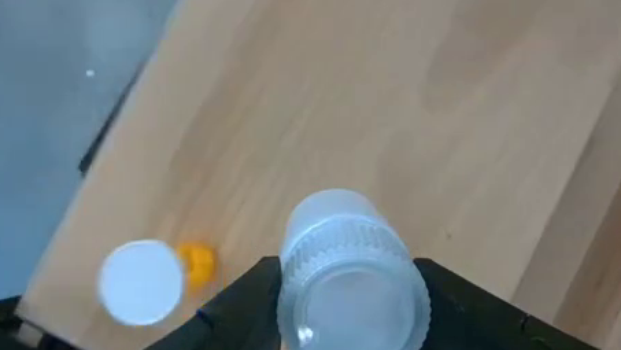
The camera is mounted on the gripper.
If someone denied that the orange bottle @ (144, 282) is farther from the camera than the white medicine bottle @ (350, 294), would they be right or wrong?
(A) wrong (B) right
A
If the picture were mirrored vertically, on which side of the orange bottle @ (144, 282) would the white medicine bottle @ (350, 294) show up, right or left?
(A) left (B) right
B
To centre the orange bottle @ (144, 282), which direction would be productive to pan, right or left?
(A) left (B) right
A
